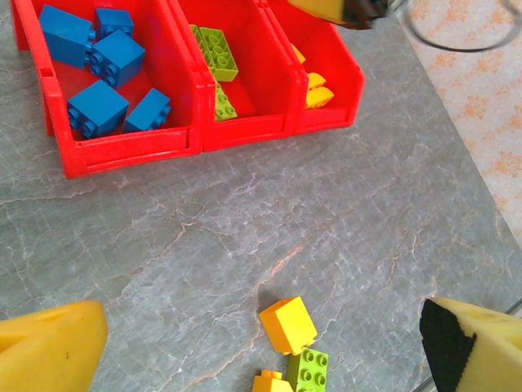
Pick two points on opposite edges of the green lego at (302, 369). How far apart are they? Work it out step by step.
Real span ≈ 3.6 cm
Edge pixels: (288, 368), (326, 372)
Span in the image = √((326 - 288)² + (372 - 368)²) = 38 px
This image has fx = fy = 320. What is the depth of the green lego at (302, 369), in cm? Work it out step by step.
Distance = focal length · real span / span in the image = 320 · 3.6 / 38 = 30.3 cm
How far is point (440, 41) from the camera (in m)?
0.751
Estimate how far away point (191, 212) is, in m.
0.315
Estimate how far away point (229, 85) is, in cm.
40.1
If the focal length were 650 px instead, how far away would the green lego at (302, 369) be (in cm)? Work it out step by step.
Distance = focal length · real span / span in the image = 650 · 3.6 / 38 = 61.6 cm
